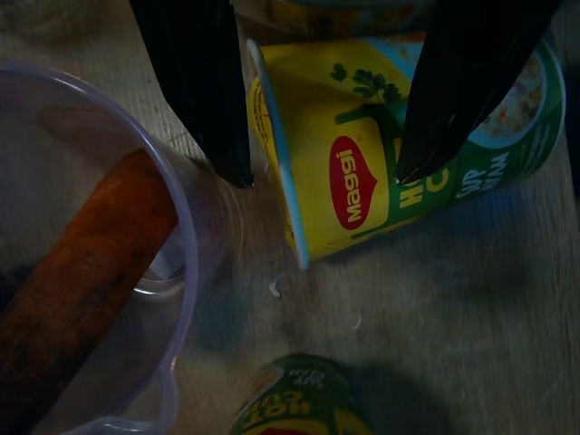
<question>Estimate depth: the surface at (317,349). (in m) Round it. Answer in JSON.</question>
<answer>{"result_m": 0.21}</answer>
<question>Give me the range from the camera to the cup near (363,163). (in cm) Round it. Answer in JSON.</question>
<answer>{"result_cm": 12}</answer>
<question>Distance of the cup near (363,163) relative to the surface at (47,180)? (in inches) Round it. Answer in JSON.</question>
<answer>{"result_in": 7}</answer>
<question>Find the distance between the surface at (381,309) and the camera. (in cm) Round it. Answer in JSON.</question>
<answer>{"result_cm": 21}</answer>
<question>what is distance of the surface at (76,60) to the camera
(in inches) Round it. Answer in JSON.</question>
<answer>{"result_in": 8}</answer>
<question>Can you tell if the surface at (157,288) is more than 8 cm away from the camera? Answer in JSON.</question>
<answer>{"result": true}</answer>
